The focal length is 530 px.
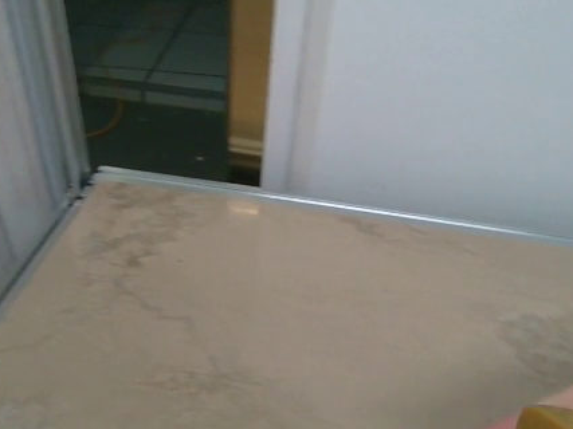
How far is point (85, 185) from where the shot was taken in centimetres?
64.9

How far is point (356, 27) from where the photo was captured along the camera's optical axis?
0.596 metres

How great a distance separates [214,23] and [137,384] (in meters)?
3.073

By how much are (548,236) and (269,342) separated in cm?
36.5

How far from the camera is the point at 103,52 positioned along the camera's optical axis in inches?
107.07

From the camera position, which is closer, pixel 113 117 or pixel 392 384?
pixel 392 384

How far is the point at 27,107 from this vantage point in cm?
54.1

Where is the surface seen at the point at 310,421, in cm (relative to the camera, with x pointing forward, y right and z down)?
(40.1, 1.9, 16.1)

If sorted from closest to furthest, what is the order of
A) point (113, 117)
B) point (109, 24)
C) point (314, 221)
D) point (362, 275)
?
point (362, 275)
point (314, 221)
point (113, 117)
point (109, 24)

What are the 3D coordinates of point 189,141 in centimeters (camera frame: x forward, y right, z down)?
(223.1, -41.5, -31.1)

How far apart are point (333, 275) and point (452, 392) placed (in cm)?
15.9

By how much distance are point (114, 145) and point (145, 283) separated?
1.795m

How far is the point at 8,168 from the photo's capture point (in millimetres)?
527

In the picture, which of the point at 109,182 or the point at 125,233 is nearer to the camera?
the point at 125,233

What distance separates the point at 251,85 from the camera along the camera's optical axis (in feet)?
2.163

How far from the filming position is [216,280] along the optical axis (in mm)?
514

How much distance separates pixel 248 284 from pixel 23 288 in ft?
0.713

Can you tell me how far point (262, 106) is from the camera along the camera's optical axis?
2.208 feet

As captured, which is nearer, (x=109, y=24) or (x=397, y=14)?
(x=397, y=14)

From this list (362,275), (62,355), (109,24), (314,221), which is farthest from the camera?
(109,24)

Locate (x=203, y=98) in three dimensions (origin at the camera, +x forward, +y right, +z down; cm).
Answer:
(247.3, -39.5, -54.5)

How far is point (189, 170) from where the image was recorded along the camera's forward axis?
6.753ft

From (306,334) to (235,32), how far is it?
0.366 m
